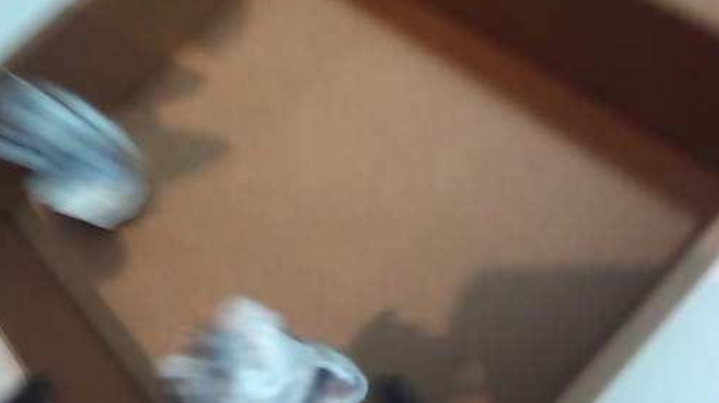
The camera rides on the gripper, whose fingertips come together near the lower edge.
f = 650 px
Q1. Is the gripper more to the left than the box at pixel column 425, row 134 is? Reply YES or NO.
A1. YES

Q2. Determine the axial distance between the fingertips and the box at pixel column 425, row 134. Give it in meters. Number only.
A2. 0.147

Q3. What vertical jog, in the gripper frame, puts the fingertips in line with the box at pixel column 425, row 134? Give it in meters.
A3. down by 0.041

